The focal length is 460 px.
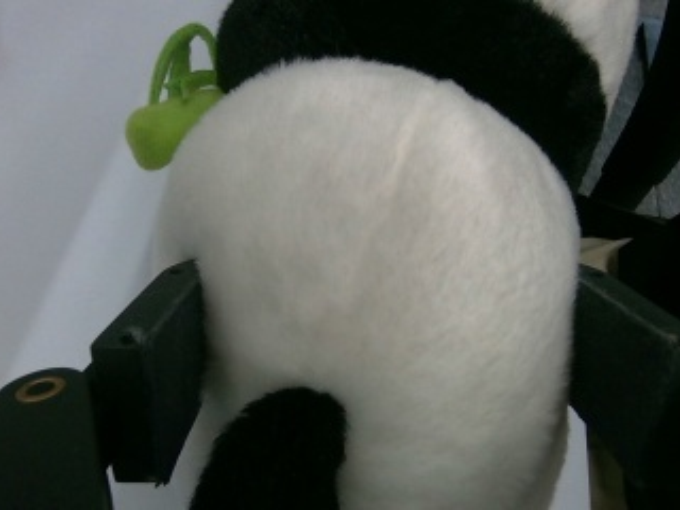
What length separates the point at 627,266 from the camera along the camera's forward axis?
343mm

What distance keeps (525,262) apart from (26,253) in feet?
0.722

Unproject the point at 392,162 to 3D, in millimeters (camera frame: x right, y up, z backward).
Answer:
(8, 14, -71)

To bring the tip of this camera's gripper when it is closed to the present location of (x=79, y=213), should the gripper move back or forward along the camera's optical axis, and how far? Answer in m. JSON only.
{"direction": "forward", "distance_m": 0.105}

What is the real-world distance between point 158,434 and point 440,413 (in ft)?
0.140

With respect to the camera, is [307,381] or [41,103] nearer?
[307,381]

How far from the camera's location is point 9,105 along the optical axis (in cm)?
24.1

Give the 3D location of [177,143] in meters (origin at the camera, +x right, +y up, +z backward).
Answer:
(-0.041, 0.028, -0.116)

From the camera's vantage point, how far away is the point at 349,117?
2.90 inches

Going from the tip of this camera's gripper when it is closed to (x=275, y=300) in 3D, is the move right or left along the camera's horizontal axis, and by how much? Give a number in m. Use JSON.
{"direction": "left", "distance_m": 0.020}

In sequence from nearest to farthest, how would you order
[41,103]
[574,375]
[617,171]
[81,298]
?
1. [574,375]
2. [81,298]
3. [41,103]
4. [617,171]

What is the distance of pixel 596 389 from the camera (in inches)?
3.02

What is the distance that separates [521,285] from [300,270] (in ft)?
0.114

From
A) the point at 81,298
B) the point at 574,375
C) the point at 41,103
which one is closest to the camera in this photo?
the point at 574,375

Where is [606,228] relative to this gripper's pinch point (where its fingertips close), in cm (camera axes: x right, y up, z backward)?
(24.7, 3.3, -32.8)

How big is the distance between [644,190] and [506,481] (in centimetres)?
50.0

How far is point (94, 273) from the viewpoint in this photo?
0.680 ft

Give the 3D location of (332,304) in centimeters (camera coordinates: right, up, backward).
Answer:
(-0.1, -0.8, -7.2)

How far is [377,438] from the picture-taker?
0.228 feet

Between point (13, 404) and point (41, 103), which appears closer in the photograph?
point (13, 404)

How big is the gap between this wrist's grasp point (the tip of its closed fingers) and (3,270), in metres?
0.185

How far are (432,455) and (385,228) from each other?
3.5cm

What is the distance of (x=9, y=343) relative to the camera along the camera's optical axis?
0.634 feet

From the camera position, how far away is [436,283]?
0.228ft

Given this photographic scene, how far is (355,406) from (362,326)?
0.012 meters

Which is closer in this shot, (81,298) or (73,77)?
(81,298)

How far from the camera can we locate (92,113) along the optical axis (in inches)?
9.52
